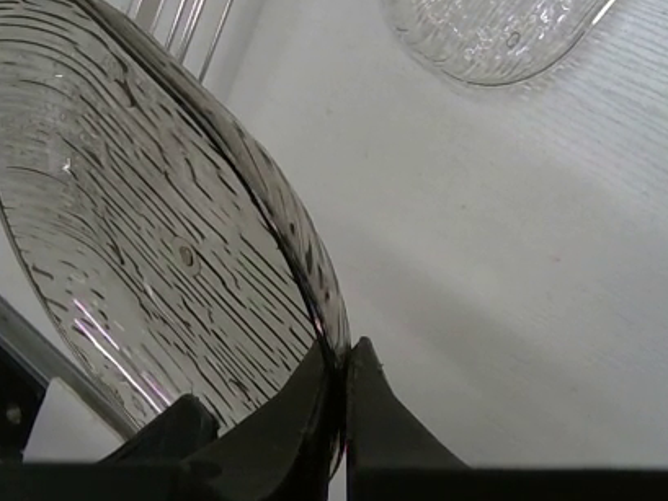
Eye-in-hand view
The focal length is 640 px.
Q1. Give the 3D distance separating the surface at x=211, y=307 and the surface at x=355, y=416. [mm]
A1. 97 mm.

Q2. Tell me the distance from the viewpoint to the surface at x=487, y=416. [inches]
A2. 16 in.

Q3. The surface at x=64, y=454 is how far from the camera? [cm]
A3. 58 cm.

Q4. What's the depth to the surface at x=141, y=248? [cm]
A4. 19 cm.

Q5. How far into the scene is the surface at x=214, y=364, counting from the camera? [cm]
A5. 19 cm.

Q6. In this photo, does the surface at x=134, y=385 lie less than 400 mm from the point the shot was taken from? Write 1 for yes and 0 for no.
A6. 1

